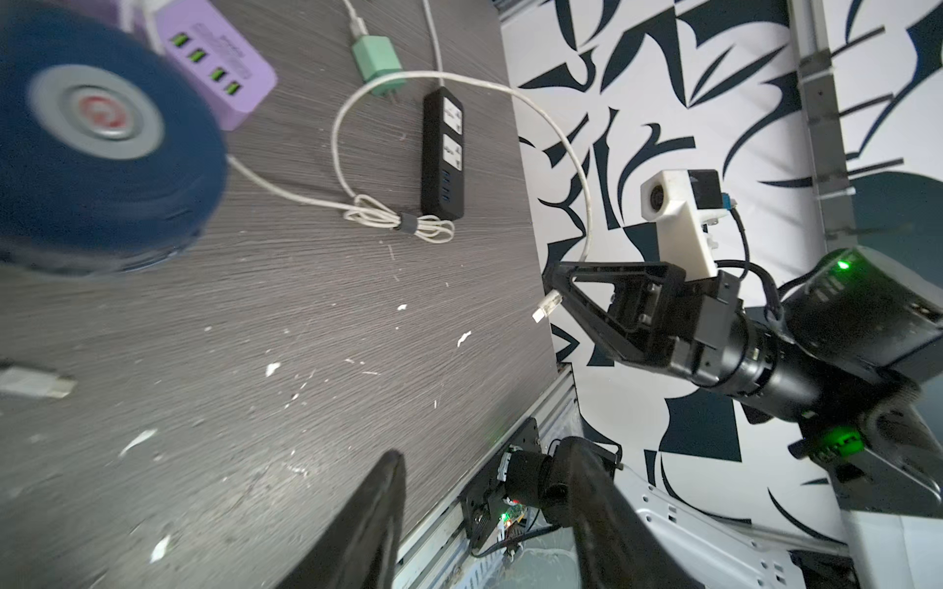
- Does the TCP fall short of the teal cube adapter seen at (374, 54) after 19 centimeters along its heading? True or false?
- true
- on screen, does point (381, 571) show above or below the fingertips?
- below
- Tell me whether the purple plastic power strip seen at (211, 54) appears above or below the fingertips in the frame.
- above
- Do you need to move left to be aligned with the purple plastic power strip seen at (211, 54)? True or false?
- true
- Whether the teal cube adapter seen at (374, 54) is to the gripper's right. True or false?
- false
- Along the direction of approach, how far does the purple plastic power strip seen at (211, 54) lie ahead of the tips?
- around 7.5 inches
